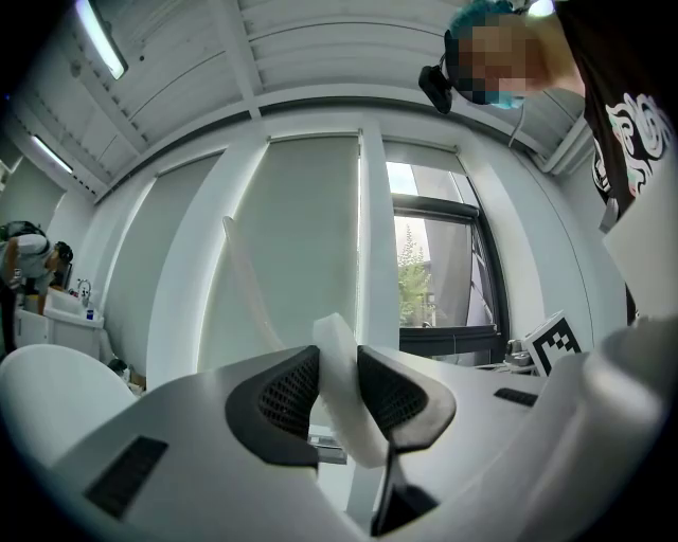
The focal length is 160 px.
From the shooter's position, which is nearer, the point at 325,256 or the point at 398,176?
the point at 325,256

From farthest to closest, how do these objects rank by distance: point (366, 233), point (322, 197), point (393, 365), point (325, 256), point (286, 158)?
point (286, 158)
point (322, 197)
point (325, 256)
point (366, 233)
point (393, 365)

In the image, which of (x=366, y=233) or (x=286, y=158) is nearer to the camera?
(x=366, y=233)

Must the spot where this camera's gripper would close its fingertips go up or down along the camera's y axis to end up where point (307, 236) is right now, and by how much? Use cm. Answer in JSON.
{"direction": "up", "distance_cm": 23.2}

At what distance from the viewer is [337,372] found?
3.76 inches

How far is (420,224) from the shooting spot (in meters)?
1.120

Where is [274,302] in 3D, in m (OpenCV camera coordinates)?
(-0.300, 0.148, 0.712)

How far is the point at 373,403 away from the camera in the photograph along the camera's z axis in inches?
3.14

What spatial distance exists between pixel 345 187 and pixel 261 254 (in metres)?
0.632

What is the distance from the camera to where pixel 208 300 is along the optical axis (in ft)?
2.370

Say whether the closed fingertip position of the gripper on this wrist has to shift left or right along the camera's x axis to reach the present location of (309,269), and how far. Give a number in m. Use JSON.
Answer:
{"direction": "left", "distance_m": 0.148}

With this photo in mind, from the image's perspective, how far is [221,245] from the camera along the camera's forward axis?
2.713 feet

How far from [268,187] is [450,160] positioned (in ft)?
5.089

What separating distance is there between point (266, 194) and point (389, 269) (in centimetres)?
90.8

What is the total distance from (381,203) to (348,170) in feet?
1.767

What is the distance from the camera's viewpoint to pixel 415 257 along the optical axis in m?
1.064

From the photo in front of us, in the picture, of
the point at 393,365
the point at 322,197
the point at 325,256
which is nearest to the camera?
the point at 393,365

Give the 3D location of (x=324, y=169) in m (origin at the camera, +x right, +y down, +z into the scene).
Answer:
(-0.098, -0.686, 0.979)

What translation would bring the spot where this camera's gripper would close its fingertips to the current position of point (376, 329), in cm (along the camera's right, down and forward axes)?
(10.7, 12.8, 35.6)

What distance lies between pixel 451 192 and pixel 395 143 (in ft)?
2.166

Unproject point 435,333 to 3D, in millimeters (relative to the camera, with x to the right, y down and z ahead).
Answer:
(438, 287, 632)

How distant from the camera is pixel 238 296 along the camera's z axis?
0.724 metres

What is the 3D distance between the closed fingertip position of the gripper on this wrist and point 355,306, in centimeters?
59.8

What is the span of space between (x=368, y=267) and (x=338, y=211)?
458mm

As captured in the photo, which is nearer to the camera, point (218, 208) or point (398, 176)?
point (218, 208)

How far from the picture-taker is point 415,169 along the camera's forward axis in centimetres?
118.1

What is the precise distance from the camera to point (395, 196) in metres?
1.030
